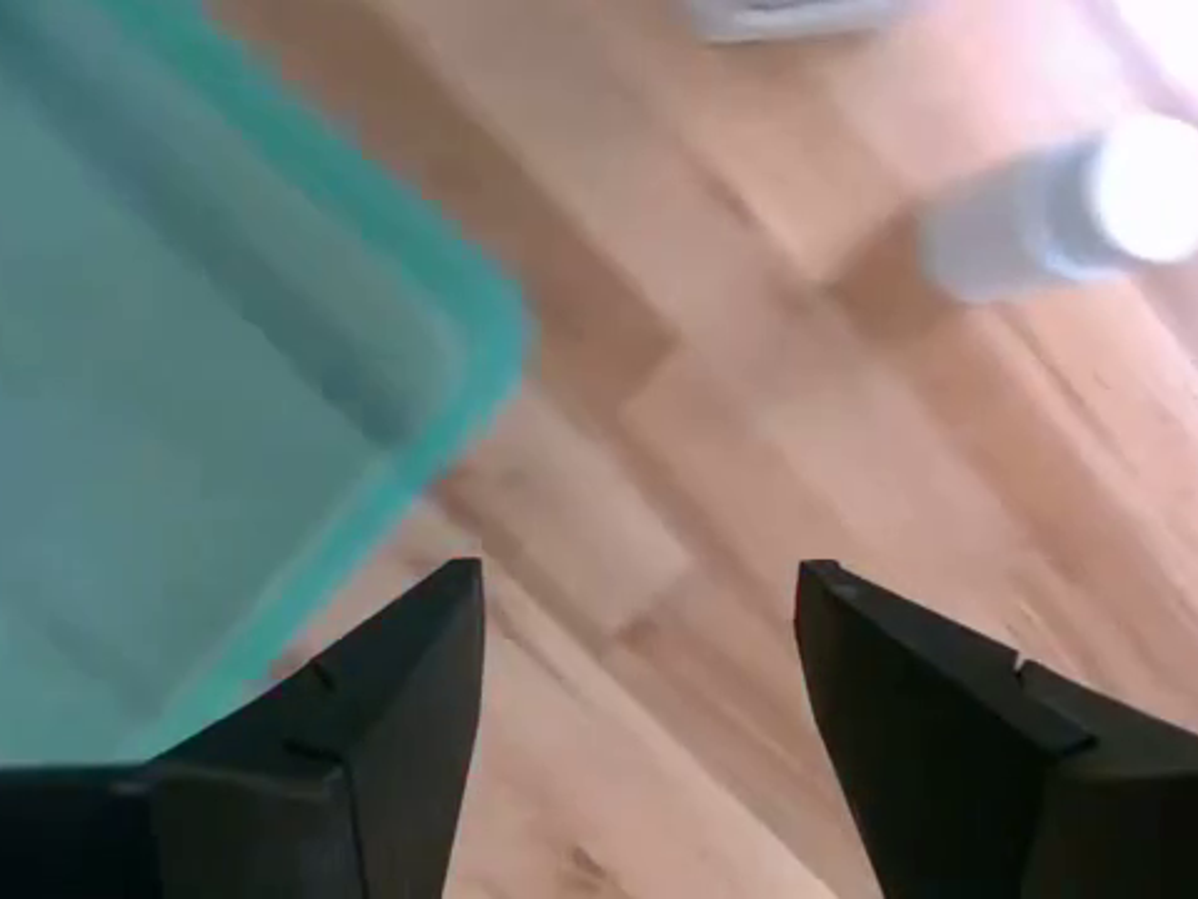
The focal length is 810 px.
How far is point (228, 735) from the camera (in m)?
0.063
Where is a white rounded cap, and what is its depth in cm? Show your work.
Pixel: (1151, 186)
Endpoints: (1153, 116), (1153, 260)
Apparent size = 260 - 116 = 144 px
True size ≈ 3.5 cm
Depth = focal length * true size / apparent size = 810 * 3.5 / 144 = 19.7 cm
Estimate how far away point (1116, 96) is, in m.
0.278
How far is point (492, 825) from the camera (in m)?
0.247
